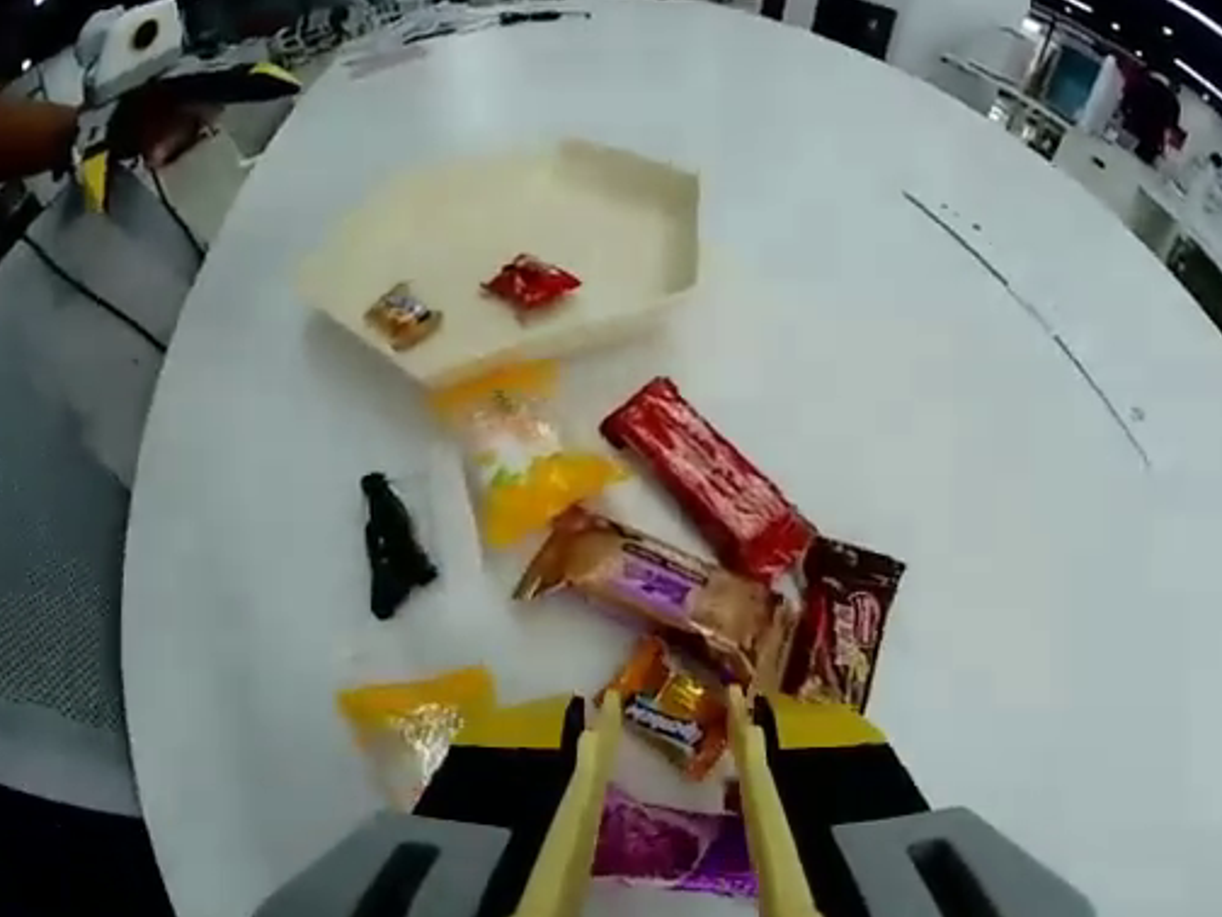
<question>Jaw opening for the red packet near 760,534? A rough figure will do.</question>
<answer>3 cm</answer>
